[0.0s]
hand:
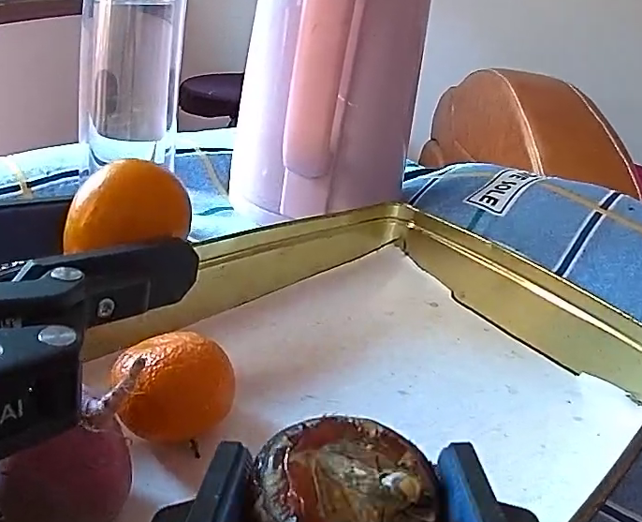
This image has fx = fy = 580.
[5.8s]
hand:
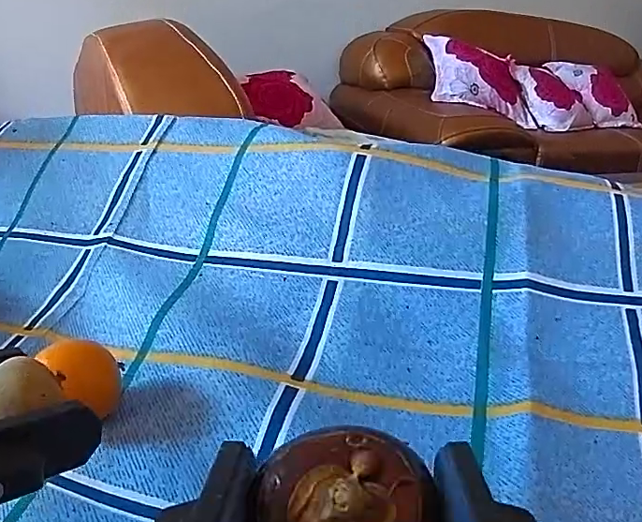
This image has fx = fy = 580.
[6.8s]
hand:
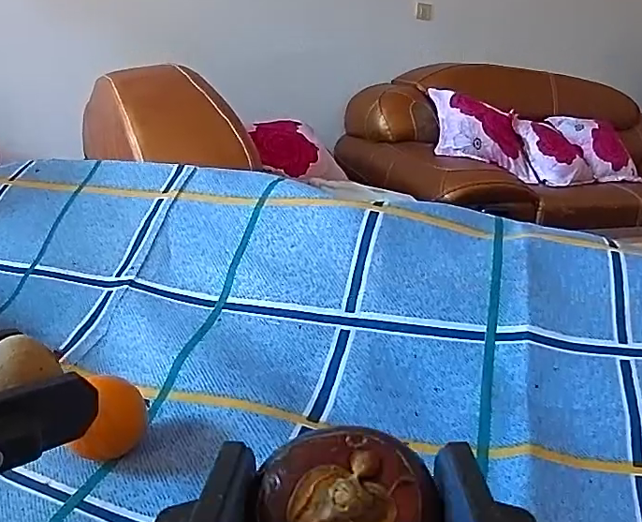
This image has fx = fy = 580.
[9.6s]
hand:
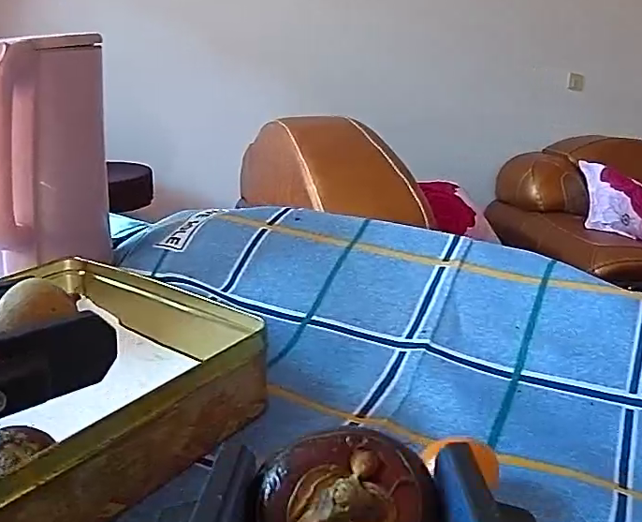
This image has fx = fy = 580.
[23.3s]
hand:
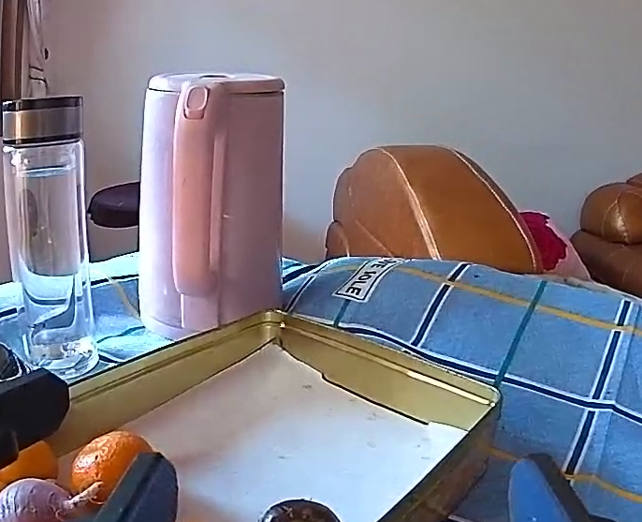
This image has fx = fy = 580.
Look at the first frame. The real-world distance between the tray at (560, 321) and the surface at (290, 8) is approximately 26 centimetres.
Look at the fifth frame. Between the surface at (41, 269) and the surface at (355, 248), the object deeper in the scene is the surface at (355, 248).
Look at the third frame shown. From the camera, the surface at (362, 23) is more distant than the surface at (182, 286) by 229 centimetres.
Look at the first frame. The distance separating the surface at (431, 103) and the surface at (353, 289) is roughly 225 centimetres.
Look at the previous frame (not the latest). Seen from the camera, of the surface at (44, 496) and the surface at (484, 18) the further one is the surface at (484, 18).
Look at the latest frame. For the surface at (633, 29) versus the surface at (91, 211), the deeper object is the surface at (633, 29).
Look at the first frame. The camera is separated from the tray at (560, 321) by 28 centimetres.
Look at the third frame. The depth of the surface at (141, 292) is 35 centimetres.
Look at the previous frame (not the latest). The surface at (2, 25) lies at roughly 216 centimetres from the camera.
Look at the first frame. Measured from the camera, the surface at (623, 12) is 210 centimetres away.
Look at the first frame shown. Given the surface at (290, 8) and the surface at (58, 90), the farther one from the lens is the surface at (58, 90).
